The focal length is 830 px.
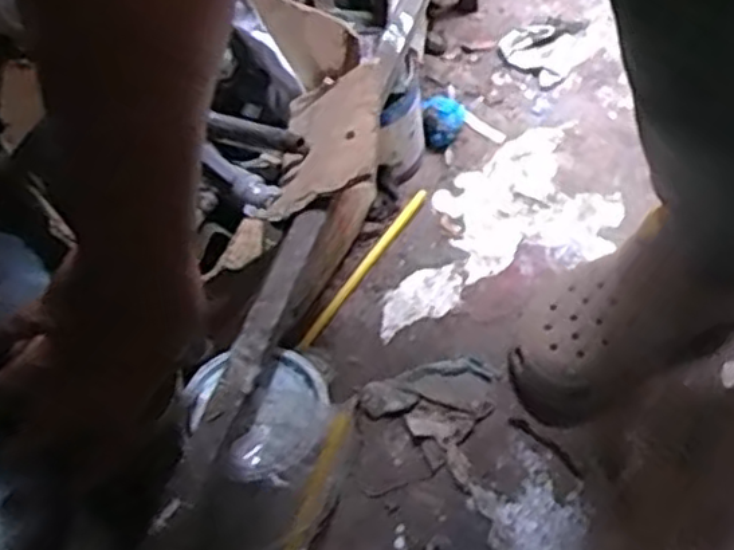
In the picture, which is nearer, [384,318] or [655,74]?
[655,74]

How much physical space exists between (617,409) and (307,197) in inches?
12.49

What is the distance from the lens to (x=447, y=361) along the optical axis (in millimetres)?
737

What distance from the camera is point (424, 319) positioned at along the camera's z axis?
2.523ft

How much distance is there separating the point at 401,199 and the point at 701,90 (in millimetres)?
366

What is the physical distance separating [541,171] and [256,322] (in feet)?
1.421

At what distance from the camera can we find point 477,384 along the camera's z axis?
717 millimetres

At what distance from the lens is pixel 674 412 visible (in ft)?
2.245

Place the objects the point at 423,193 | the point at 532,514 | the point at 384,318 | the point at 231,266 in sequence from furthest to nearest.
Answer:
the point at 423,193
the point at 384,318
the point at 532,514
the point at 231,266

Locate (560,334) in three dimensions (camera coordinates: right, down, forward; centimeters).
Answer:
(16.3, 5.0, 69.4)

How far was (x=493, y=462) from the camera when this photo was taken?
676 mm

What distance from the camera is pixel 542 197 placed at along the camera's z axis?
0.851 meters

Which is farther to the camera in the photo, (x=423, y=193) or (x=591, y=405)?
(x=423, y=193)

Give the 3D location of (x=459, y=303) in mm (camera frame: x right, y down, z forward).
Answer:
(87, 27, 779)

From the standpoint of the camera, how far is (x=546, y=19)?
101.8 centimetres

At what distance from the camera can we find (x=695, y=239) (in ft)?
2.039

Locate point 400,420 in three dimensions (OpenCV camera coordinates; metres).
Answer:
(0.028, 0.123, 0.702)

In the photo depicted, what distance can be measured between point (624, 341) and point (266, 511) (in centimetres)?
32.9

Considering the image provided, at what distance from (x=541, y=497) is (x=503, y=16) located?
62.2 cm

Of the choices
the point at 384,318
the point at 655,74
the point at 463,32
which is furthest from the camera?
the point at 463,32

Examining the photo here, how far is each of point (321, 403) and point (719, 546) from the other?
319 millimetres

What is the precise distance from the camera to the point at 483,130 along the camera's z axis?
2.974 feet

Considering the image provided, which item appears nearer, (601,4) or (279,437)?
(279,437)
